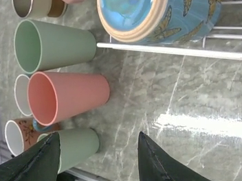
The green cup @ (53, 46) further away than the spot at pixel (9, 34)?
no
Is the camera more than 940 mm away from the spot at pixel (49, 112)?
no
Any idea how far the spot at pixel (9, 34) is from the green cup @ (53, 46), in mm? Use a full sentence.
The distance from the spot at pixel (9, 34) to the green cup @ (53, 46) is 374 mm.
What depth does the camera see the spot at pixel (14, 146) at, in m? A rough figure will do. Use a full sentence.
The distance from the camera to the spot at pixel (14, 146) is 0.58 m.
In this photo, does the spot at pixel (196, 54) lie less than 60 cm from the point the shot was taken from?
yes
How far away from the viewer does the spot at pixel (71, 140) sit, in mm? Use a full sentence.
From the viewpoint of this photo, the spot at pixel (71, 140) is 479 mm away.
